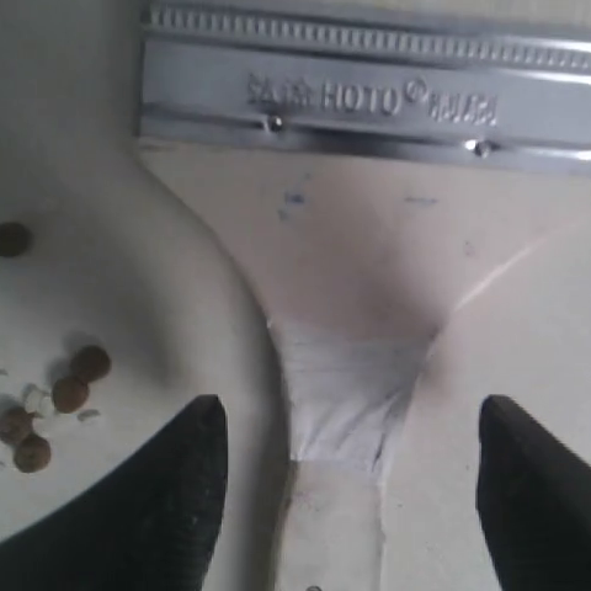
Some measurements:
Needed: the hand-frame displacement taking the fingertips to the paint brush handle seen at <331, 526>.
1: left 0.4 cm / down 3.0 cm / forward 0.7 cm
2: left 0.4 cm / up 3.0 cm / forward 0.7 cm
1
